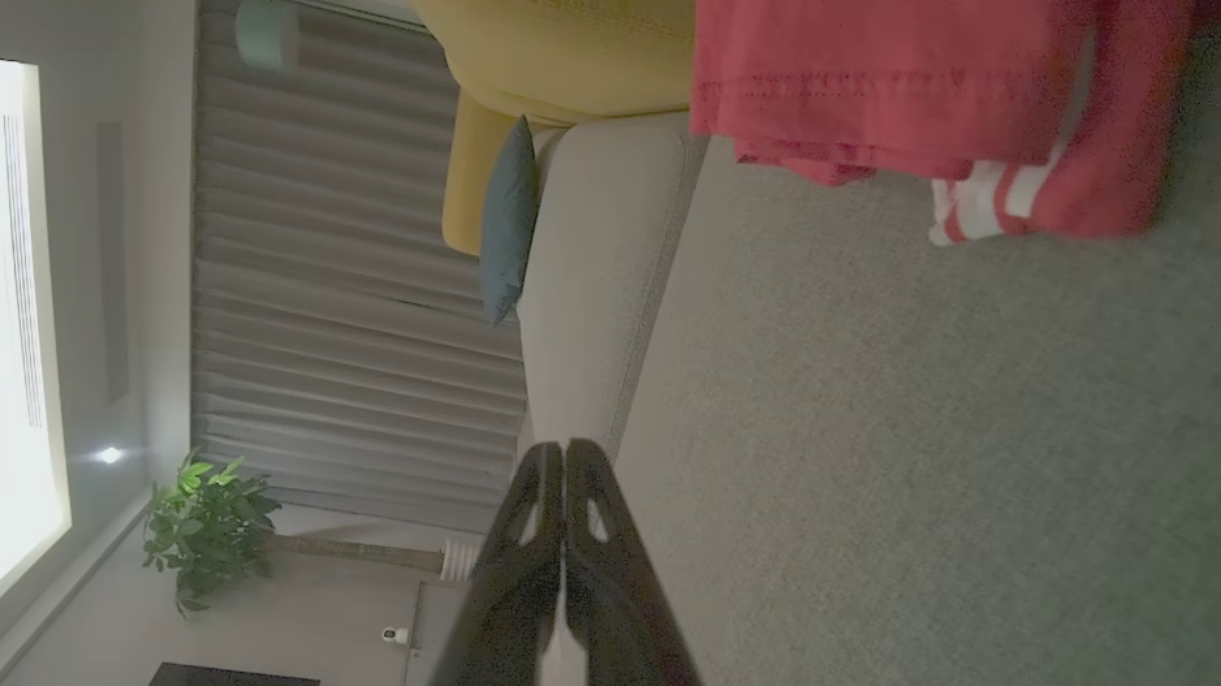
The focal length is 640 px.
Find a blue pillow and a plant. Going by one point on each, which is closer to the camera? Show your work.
Blue pillow: pixel (513, 185), depth ≈ 173.7 cm
Plant: pixel (207, 513), depth ≈ 340.5 cm
Compare the depths: 173.7 < 340.5
Closer to the camera: blue pillow
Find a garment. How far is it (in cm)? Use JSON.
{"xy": [913, 16], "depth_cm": 14.3}
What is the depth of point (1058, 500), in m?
0.14
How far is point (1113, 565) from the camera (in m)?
0.13
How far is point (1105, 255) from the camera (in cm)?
13.6
